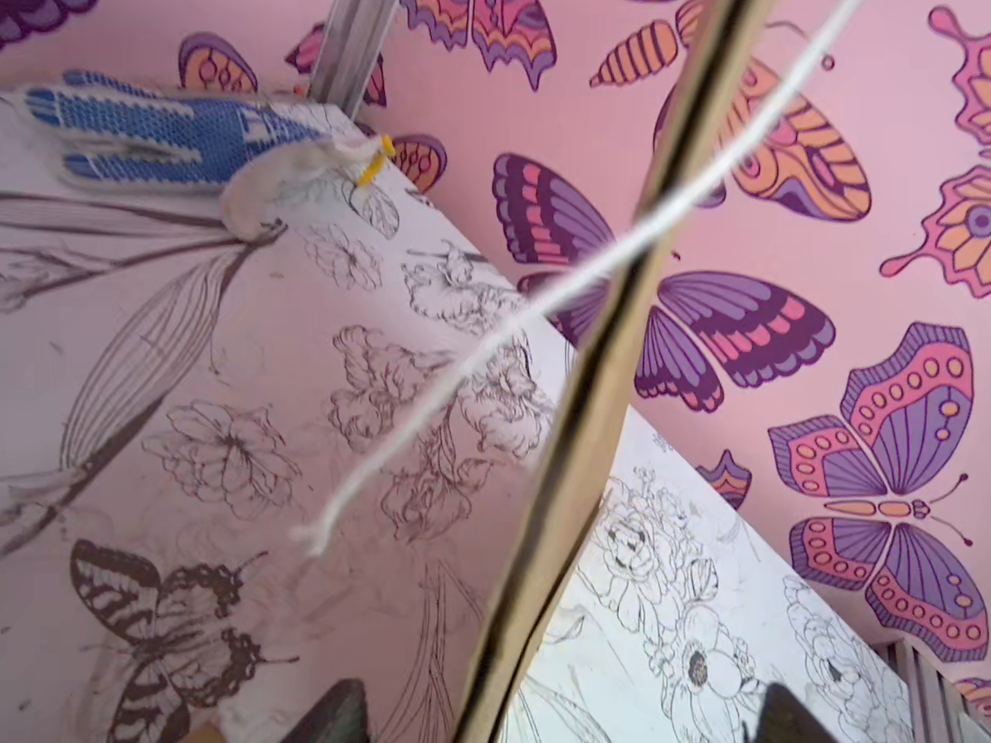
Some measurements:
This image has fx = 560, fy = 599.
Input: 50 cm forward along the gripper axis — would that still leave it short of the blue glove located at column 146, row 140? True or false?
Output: False.
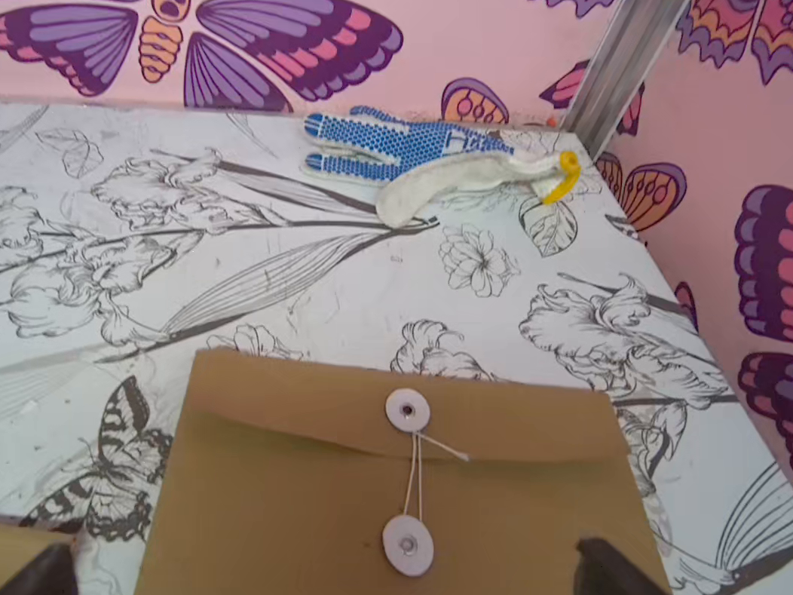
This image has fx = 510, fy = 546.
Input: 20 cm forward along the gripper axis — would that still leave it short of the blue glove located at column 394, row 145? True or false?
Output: True.
